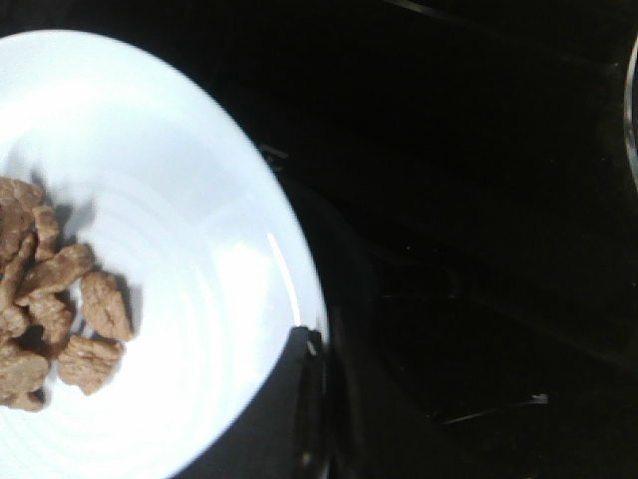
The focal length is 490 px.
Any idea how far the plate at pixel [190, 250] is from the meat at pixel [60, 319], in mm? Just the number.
43

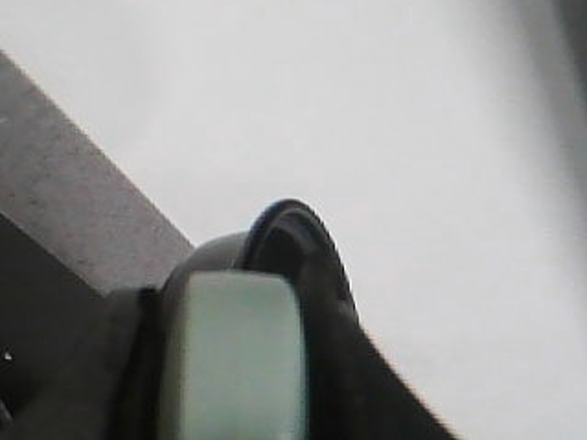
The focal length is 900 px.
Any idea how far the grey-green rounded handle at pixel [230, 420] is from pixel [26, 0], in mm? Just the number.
404

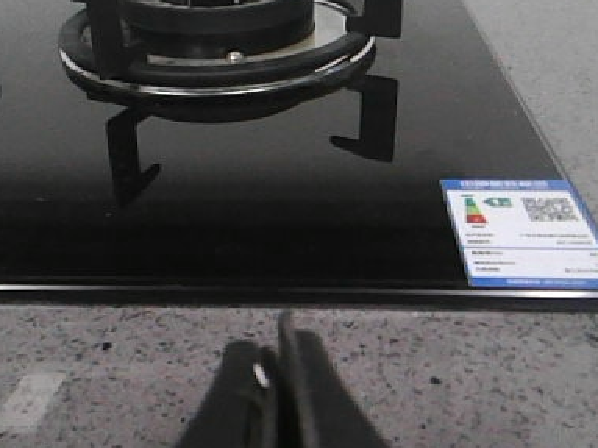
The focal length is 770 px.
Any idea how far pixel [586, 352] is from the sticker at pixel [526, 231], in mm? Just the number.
51

